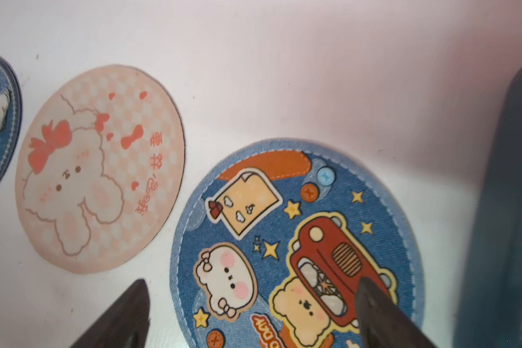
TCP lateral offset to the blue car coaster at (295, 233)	Right by 29 mm.
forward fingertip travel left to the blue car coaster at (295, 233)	90 mm.
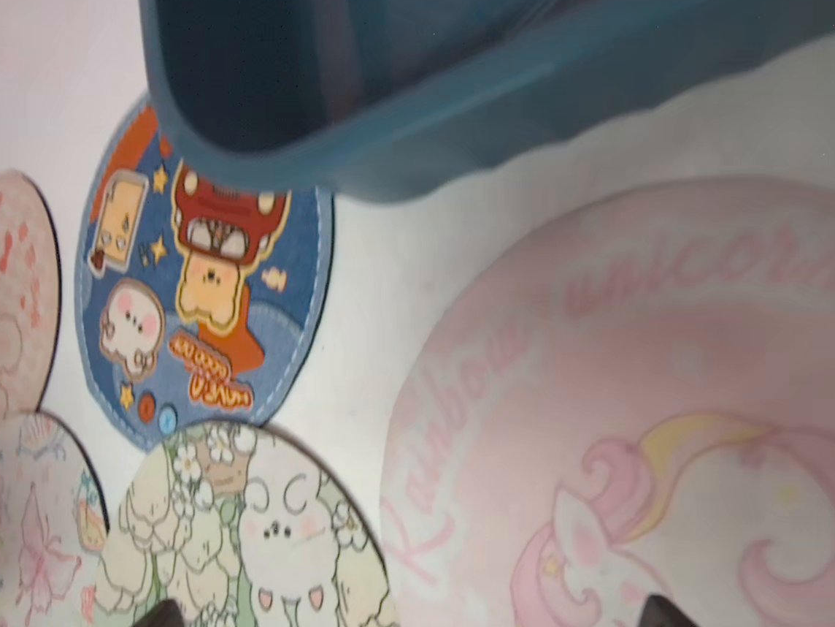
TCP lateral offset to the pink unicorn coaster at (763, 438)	Right by 88 mm.
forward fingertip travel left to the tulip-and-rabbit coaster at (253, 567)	82 mm.
